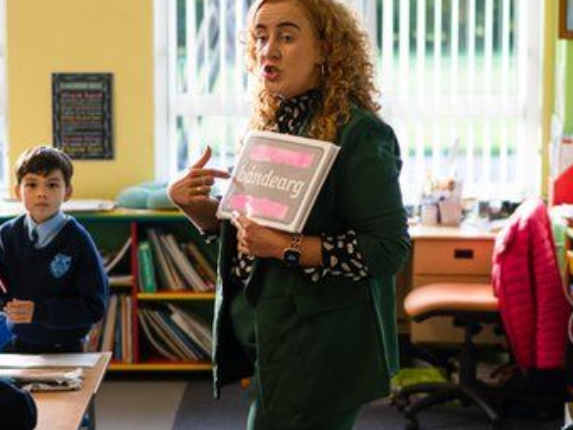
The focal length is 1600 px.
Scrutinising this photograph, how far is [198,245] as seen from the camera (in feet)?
24.0

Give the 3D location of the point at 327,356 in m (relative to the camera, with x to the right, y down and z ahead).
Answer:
(0.09, 0.30, 3.34)

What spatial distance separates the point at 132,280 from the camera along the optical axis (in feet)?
23.8

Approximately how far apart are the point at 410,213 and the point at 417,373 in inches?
32.1

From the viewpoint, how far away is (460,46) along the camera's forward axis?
759cm

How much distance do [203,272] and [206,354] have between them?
38 centimetres

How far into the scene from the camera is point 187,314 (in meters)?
7.38

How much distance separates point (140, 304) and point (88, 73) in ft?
3.60

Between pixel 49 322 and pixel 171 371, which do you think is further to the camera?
pixel 171 371

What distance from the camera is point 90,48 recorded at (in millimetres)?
7460

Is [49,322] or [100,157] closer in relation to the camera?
[49,322]

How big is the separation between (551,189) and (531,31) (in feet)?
2.84

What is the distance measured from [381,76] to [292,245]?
4.39 metres

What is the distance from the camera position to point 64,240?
537cm

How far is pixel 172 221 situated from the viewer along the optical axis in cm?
726

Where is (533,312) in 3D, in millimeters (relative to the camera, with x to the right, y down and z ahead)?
(973, 385, 6303)

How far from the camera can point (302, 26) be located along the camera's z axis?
3.40m

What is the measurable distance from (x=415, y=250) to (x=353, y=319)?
3.64 meters

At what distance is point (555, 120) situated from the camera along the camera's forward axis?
7.38m

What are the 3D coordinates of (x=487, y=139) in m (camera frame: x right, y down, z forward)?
(0.96, -0.36, 7.65)
